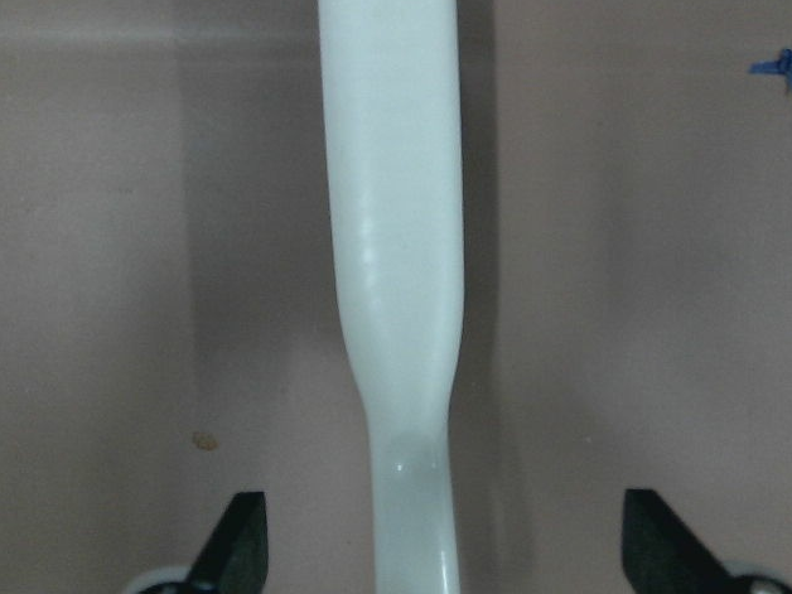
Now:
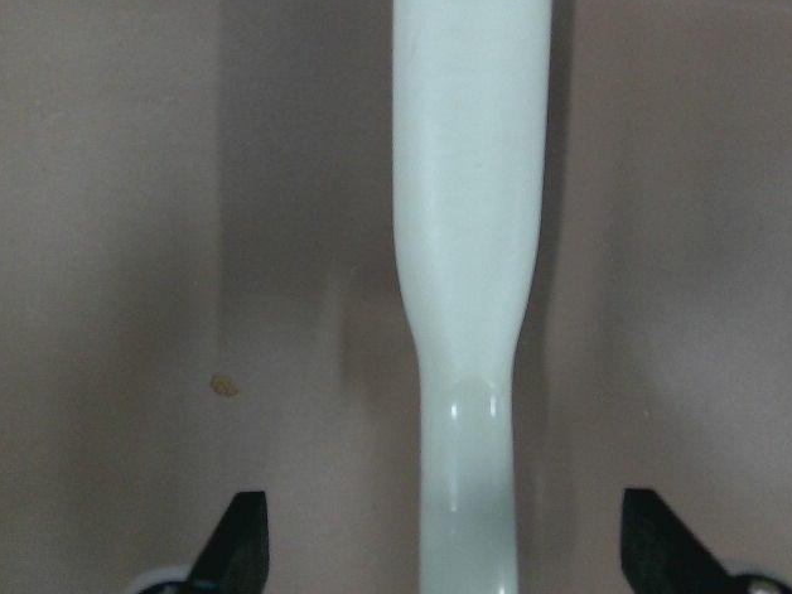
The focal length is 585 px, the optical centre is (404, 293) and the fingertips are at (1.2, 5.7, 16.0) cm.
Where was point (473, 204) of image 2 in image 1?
[403, 280]
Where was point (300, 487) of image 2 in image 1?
[280, 528]
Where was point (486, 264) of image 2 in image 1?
[418, 330]
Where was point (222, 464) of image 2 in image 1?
[208, 511]
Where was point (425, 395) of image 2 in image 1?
[373, 446]
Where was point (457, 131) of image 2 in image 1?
[383, 220]
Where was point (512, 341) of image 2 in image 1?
[445, 394]
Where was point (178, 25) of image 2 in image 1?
[145, 123]
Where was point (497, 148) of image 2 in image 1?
[419, 231]
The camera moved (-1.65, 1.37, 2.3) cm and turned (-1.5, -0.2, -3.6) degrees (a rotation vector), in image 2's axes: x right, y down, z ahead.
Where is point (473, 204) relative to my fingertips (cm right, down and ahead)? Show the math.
In image 1: (403, 280)
Lens distortion: small
With the camera's turn undone = (403, 280) rotated by (1.5, 0.2, 3.6) degrees = (406, 265)
Parallax in x = 406 - 473 = -67 px
Pixels from centre = 406 - 404 = 2 px
Depth = (focal length · move right - pixels from centre · move ahead) / parallax = (585 · (-1.65) - 2 · 2.3) / (-67) = (-965.25 - 4.6) / (-67) = -969.85 / (-67) = 14.5 cm
Right of the camera = (x - centre x) · depth / focal length = (473 - 404) · 14.5 / 585 = 1.7 cm
Down from the camera = (y - centre y) · depth / focal length = (204 - 293) · 14.5 / 585 = -2.2 cm
Offset = (right, down, depth) - fingertips = (1.7, -2.2, 14.5) - (1.2, 5.7, 16.0) = (0.5, -7.9, -1.5) cm
If I closed now, would that point be between the fingertips? no
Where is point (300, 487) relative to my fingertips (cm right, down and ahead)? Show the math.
In image 1: (280, 528)
Lens distortion: small
With the camera's turn undone = (280, 528) rotated by (1.5, 0.2, 3.6) degrees = (269, 502)
Parallax in x = 269 - 300 = -31 px
Pixels from centre = 269 - 404 = -135 px
Depth = (focal length · move right - pixels from centre · move ahead) / parallax = (585 · (-1.65) - (-135) · 2.3) / (-31) = (-965.25 - (-310.5)) / (-31) = -654.75 / (-31) = 21.1 cm
Right of the camera = (x - centre x) · depth / focal length = (300 - 404) · 21.1 / 585 = -3.8 cm
Down from the camera = (y - centre y) · depth / focal length = (487 - 293) · 21.1 / 585 = 7.0 cm
Offset = (right, down, depth) - fingertips = (-3.8, 7.0, 21.1) - (1.2, 5.7, 16.0) = (-5.0, 1.3, 5.1) cm
If I closed now, would that point be between the fingertips? no
